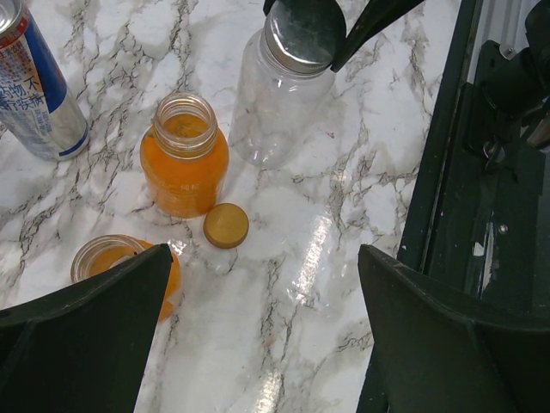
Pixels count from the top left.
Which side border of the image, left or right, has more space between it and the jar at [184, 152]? Right
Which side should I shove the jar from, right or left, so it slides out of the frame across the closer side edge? Right
